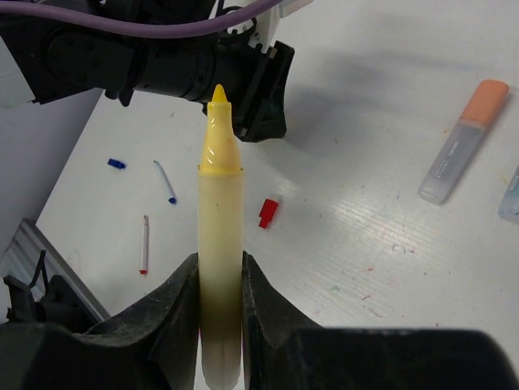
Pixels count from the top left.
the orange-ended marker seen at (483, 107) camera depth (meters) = 0.314
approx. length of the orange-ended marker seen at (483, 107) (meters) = 0.118
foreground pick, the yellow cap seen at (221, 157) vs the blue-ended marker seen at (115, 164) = yellow cap
